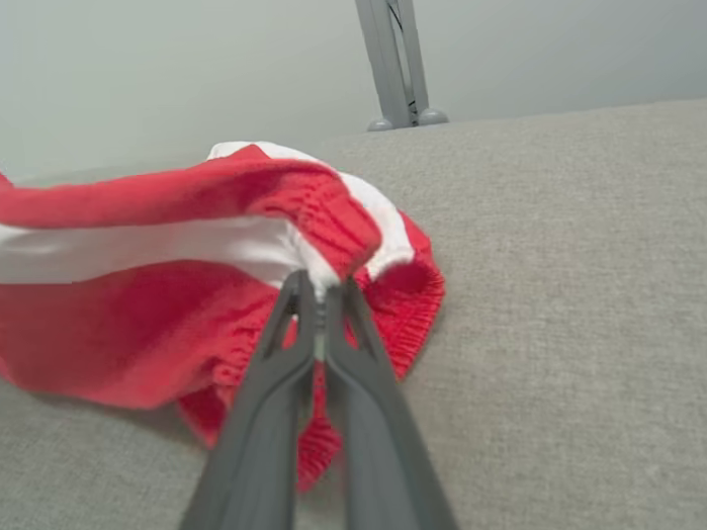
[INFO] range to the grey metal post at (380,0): 59.5 centimetres
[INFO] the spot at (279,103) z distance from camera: 72.1 centimetres
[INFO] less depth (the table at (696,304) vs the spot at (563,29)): The table at (696,304)
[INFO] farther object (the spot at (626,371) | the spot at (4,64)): The spot at (4,64)
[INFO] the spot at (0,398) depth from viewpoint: 24.8 centimetres
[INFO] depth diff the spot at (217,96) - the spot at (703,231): 53.1 centimetres
